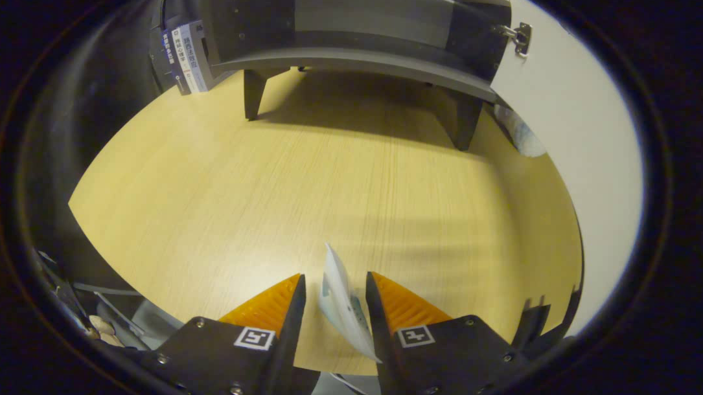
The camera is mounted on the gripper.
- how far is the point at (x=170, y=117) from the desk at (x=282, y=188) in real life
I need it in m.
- About 0.384 m.
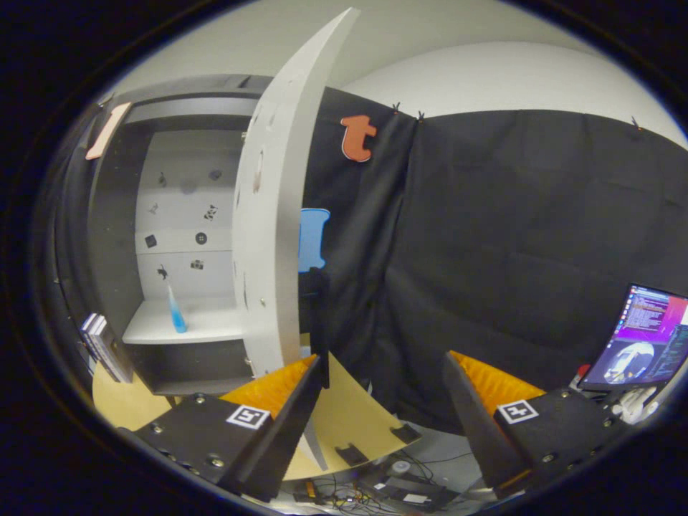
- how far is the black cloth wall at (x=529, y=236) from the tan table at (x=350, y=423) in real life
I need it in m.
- About 0.923 m.
